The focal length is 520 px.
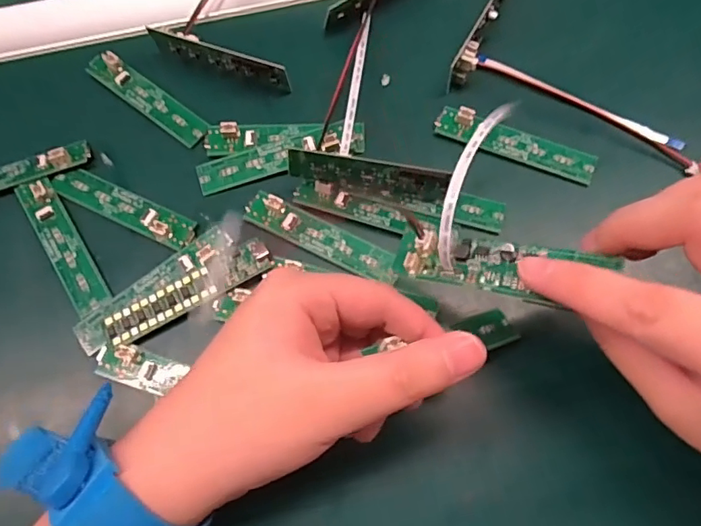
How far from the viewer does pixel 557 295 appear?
17.5 centimetres

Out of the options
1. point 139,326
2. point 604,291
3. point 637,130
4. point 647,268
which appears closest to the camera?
point 604,291

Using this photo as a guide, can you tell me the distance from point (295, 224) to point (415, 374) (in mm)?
123

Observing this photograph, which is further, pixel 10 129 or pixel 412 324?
pixel 10 129

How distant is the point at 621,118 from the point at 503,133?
61mm

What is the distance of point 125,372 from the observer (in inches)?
9.48

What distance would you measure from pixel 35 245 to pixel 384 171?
18.2cm

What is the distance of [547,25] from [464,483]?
9.99 inches

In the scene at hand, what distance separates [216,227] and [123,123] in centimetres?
8.5

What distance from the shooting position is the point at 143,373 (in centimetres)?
23.9

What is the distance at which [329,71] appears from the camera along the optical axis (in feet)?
0.983

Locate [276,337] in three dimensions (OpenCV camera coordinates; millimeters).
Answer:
(-25, 25, 174)

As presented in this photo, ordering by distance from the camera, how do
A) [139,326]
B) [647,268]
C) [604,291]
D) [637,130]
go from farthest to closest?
[637,130], [139,326], [647,268], [604,291]

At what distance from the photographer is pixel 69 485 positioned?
0.524ft

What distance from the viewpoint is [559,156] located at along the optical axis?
27.2 cm

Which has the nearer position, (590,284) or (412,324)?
(590,284)

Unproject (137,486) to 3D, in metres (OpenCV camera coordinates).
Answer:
(-0.067, 0.070, 0.164)

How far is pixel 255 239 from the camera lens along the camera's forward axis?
0.257 m

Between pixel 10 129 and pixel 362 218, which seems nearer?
pixel 362 218

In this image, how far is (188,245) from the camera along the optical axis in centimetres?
26.0

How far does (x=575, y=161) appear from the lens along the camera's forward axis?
270 mm

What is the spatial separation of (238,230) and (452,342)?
0.137 meters

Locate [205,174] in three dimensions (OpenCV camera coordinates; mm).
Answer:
(-76, -47, 275)
